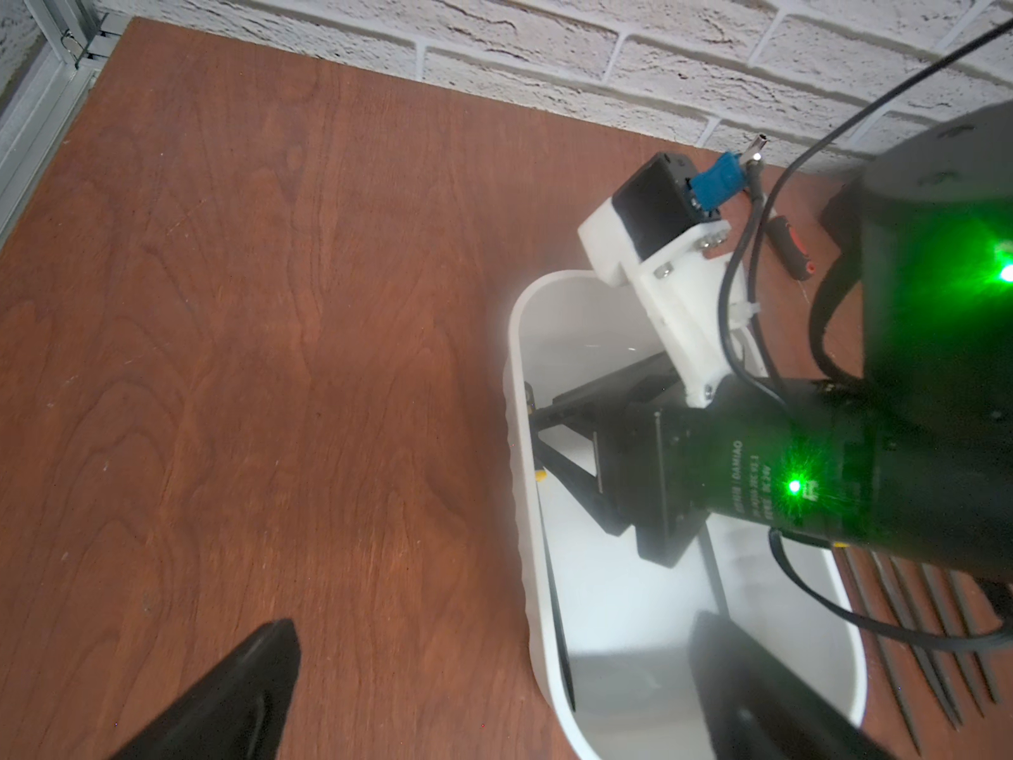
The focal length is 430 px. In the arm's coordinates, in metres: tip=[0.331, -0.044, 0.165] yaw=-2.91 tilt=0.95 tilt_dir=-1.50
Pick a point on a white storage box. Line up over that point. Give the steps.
White storage box: pixel (623, 613)
Where the gripper would land: (441, 618)
Gap right in the picture ~ 0.109 m
Gap up in the picture ~ 0.002 m
Picture right, in the arm's axes = (cos(yaw), sin(yaw)) = (cos(-2.91), sin(-2.91)) = (-0.973, -0.230)
Picture up, in the arm's axes = (-sin(yaw), cos(yaw)) = (0.230, -0.973)
Move = gap right * picture right + gap up * picture up = 0.109 * (-0.973, -0.230) + 0.002 * (0.230, -0.973) = (-0.106, -0.027) m
New position = tip + move = (0.331, -0.044) + (-0.106, -0.027) = (0.225, -0.071) m
Length of the move = sqrt((-0.106)**2 + (-0.027)**2) = 0.109 m
Lined up before moving (within 0.02 m)? 0.109 >= 0.02, so no
